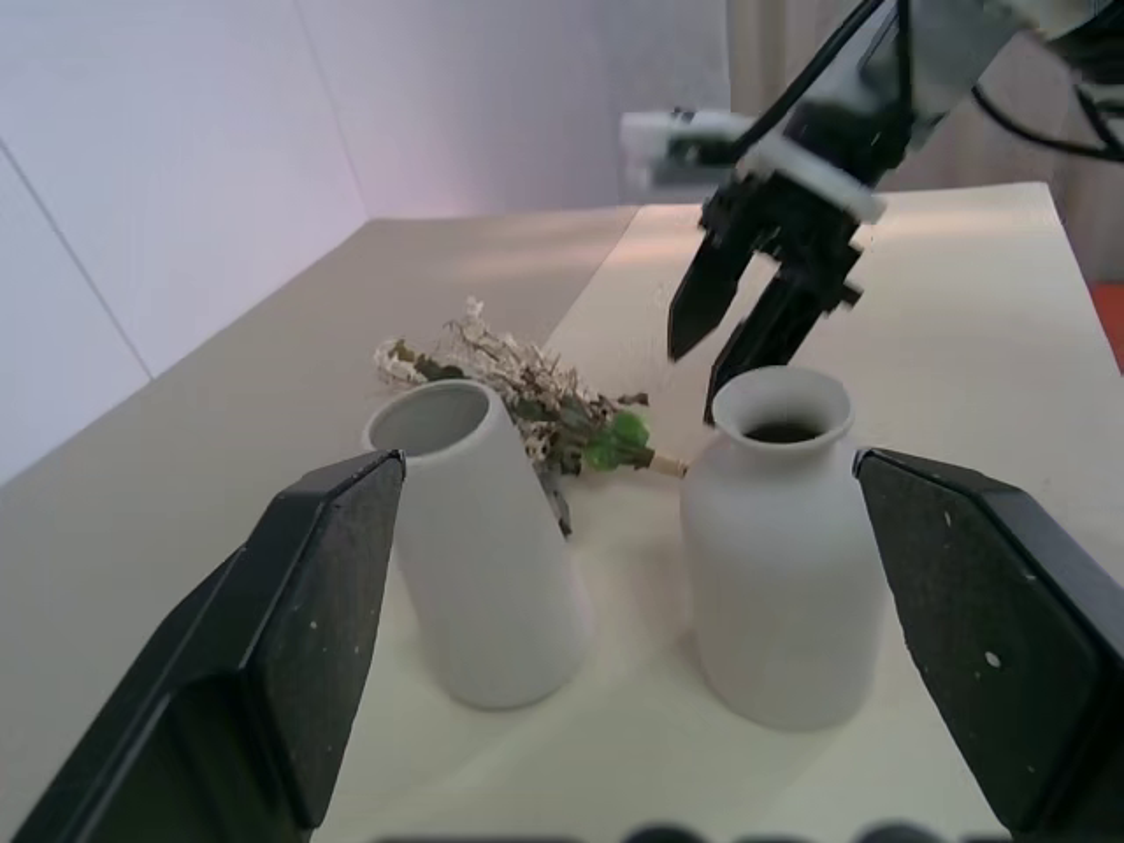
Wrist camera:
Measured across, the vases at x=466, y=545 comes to 6.6 cm.
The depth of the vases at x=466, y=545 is 25.3 cm.
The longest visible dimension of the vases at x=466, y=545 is 14.4 cm.
